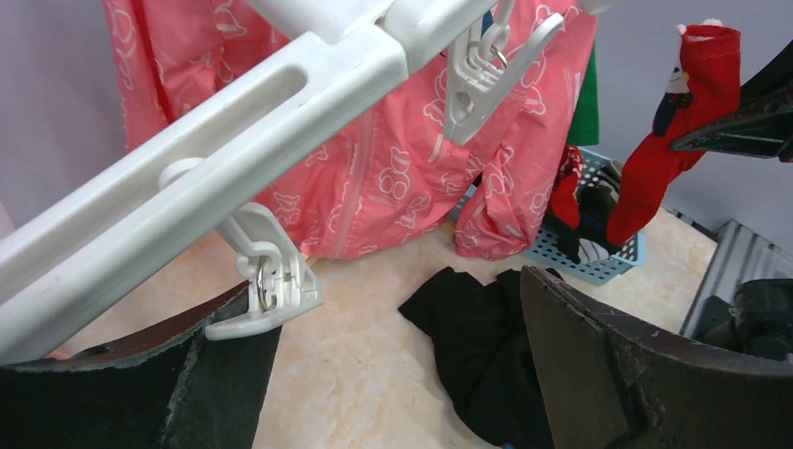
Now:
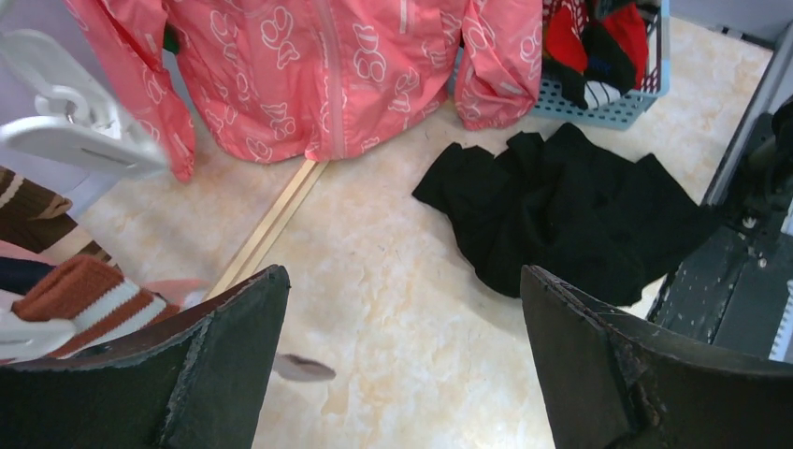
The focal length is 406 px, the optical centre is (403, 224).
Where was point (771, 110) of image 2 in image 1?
[718, 294]
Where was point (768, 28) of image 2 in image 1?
[712, 221]
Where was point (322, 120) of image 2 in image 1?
[330, 219]
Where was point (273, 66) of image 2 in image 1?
[301, 162]
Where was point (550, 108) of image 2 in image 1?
[538, 253]
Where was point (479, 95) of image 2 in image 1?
[482, 230]
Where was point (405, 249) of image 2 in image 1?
[382, 366]
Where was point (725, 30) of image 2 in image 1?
[679, 215]
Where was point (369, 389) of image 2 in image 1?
out of view
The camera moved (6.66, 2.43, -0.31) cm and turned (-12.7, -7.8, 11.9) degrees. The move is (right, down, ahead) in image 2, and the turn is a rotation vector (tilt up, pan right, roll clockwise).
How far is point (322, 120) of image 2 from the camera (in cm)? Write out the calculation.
Same point in image 1: (330, 219)
Lens distortion: small
Corrected for the turn = (330, 219) rotated by (12.7, 7.8, -11.9) degrees = (376, 138)
Shift in x = 376 - 322 = 54 px
Pixels from centre = 376 - 403 = -27 px
Depth = (focal length * move right - pixels from centre * move ahead) / shift = (406 * 6.66 - (-27) * (-0.31)) / 54 = (2703.96 - 8.37) / 54 = 2695.59 / 54 = 49.9 cm
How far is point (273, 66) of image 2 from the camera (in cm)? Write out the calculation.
Same point in image 1: (301, 162)
Lens distortion: small
Corrected for the turn = (301, 162) rotated by (12.7, 7.8, -11.9) degrees = (334, 87)
Shift in x = 334 - 273 = 61 px
Pixels from centre = 334 - 403 = -69 px
Depth = (focal length * move right - pixels from centre * move ahead) / shift = (406 * 6.66 - (-69) * (-0.31)) / 61 = (2703.96 - 21.39) / 61 = 2682.57 / 61 = 44.0 cm
